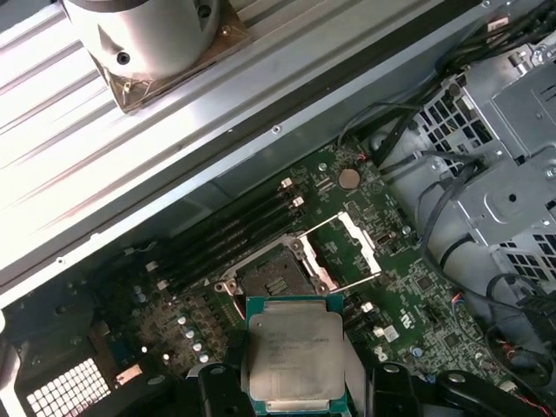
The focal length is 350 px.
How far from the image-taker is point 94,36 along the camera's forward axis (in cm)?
31.3

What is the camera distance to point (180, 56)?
34.3cm

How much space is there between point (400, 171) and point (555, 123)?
12.8cm

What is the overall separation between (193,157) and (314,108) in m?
0.072

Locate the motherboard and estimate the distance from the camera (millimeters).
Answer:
(409, 300), 326 millimeters

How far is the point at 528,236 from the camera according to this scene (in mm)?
287

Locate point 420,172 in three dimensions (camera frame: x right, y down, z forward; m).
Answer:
(0.146, -0.041, 0.349)

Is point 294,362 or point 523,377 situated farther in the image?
point 523,377

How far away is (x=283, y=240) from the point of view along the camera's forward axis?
1.082ft

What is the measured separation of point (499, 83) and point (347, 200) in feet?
0.500

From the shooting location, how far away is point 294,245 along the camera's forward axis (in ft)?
1.067

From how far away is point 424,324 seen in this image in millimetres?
324

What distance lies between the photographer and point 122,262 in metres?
0.311

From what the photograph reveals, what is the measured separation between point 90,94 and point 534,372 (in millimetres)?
525

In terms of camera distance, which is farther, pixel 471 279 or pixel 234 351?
pixel 471 279

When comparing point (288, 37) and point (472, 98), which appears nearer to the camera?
point (472, 98)

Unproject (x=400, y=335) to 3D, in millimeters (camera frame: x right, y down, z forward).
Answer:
(117, 116, 323)

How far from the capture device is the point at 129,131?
36.8 cm
